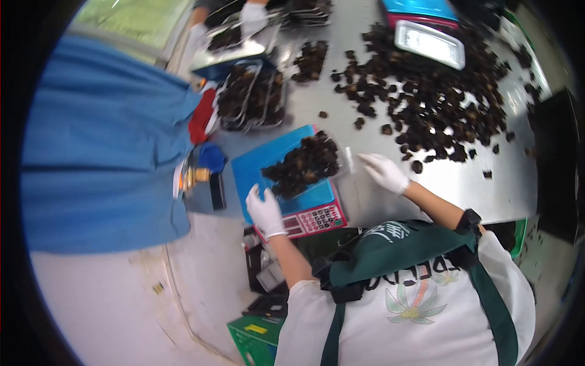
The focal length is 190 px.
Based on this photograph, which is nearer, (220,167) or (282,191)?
(282,191)

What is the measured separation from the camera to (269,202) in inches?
17.39

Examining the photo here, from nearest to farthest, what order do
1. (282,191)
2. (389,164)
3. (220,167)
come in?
(389,164) < (282,191) < (220,167)

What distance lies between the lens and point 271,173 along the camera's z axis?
50.3 centimetres

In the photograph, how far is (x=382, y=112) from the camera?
526mm

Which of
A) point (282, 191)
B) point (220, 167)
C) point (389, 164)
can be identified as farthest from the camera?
point (220, 167)

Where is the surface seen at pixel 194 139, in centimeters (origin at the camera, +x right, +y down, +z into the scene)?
(-53.0, -22.1, 75.2)

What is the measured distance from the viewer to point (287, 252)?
0.393m

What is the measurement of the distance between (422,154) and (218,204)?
31.40 inches

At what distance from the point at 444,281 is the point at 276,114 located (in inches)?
25.47

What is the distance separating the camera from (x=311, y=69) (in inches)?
22.68

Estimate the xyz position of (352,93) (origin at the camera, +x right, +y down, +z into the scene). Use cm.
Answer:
(15.2, -30.6, 55.1)

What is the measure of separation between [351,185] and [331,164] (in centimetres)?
14.4

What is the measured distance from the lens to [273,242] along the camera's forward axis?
42.1cm

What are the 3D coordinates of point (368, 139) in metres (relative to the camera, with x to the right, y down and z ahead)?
(0.194, -0.146, 0.549)

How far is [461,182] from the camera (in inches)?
17.42

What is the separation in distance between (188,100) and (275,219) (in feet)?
2.495

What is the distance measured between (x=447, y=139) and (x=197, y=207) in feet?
3.571

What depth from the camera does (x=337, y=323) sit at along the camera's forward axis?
184mm

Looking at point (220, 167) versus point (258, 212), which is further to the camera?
point (220, 167)

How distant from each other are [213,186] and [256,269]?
1064mm

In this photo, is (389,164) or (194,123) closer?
(389,164)

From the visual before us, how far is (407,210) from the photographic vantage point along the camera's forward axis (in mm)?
509
